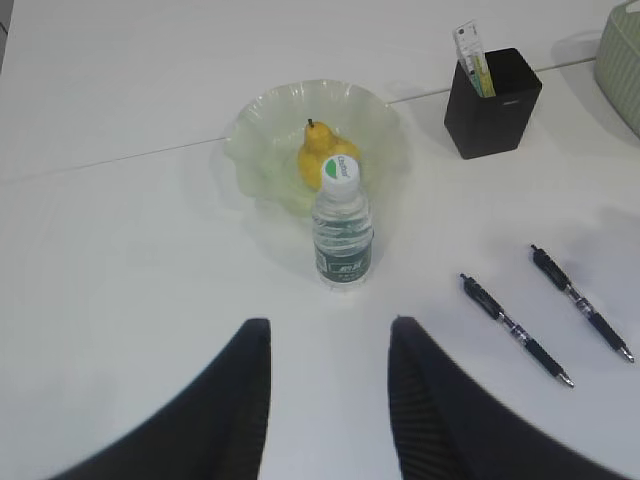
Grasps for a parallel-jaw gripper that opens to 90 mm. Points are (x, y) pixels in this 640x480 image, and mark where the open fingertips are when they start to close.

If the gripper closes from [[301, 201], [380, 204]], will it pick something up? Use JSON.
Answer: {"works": true}

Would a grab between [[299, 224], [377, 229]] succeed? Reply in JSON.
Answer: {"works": false, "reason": "misses"}

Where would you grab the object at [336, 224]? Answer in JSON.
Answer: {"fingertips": [[298, 194], [384, 199]]}

